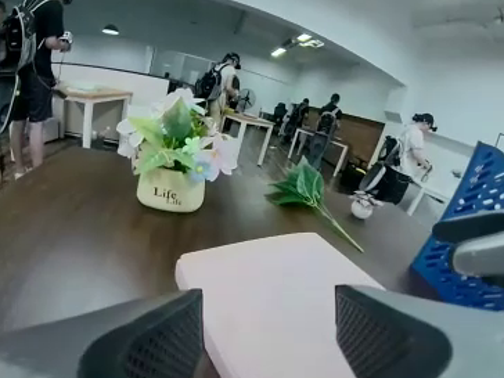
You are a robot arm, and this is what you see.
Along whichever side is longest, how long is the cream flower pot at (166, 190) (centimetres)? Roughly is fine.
12cm
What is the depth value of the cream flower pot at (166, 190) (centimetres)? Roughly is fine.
33cm
